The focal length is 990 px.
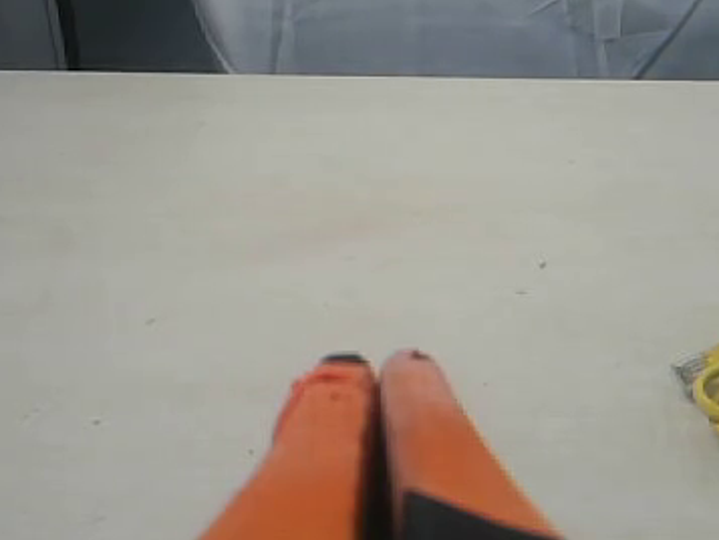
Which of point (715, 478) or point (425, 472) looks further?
point (715, 478)

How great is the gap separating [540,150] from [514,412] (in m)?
0.224

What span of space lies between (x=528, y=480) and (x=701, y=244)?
0.190 metres

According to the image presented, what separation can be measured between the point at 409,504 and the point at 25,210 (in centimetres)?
47.9

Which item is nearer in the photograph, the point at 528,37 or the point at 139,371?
the point at 139,371

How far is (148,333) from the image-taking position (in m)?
0.441

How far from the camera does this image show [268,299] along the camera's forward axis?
462 millimetres

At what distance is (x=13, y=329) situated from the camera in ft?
1.459

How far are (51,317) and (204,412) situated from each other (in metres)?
0.098

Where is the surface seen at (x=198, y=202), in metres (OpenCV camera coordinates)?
(-0.087, -0.036, 0.532)

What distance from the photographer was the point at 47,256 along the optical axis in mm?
492

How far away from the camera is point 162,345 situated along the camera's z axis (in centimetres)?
43.5

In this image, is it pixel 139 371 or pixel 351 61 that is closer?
pixel 139 371

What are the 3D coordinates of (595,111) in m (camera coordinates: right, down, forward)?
(0.150, -0.100, 0.624)

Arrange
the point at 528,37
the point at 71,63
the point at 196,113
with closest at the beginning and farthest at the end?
the point at 196,113
the point at 528,37
the point at 71,63

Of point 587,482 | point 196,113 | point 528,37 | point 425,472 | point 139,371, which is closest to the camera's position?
point 425,472

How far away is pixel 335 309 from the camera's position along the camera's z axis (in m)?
0.456

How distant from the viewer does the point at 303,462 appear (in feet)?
0.301

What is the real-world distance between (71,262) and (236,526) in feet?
1.397

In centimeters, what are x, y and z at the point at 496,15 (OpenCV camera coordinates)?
(10.4, -19.2, 73.3)

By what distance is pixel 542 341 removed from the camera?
17.21 inches

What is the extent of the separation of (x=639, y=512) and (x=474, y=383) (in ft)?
0.273

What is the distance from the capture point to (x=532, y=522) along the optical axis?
0.275 feet
